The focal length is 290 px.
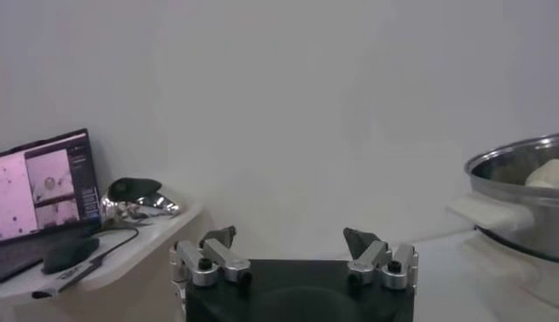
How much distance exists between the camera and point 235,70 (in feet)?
2.24

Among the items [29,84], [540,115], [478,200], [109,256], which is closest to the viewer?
[478,200]

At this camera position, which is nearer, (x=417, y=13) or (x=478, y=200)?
(x=478, y=200)

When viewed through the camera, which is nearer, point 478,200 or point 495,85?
point 478,200

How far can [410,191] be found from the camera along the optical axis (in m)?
0.68

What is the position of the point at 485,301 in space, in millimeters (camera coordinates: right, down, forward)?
(323, 219, 450)

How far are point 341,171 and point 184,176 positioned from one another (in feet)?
1.29

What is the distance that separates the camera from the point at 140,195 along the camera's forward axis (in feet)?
2.20

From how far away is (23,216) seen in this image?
758 mm

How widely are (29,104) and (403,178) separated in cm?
98.1

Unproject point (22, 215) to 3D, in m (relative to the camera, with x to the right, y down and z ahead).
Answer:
(-0.690, 0.142, 0.758)

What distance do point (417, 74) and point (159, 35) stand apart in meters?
0.61

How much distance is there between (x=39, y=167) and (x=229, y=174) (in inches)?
19.99

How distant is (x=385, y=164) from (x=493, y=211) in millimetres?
377

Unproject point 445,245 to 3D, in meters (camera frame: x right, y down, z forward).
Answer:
(0.370, 0.186, 0.639)

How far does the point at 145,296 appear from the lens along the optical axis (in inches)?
31.37

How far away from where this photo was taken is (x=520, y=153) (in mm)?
426

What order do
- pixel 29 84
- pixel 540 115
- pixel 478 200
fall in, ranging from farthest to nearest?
pixel 29 84 > pixel 540 115 > pixel 478 200

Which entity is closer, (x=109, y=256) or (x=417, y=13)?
(x=109, y=256)

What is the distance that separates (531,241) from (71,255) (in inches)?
24.53

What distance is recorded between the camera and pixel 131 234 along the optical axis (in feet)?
1.88

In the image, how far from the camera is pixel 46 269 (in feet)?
1.50

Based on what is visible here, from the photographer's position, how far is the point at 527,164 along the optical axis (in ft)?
1.39
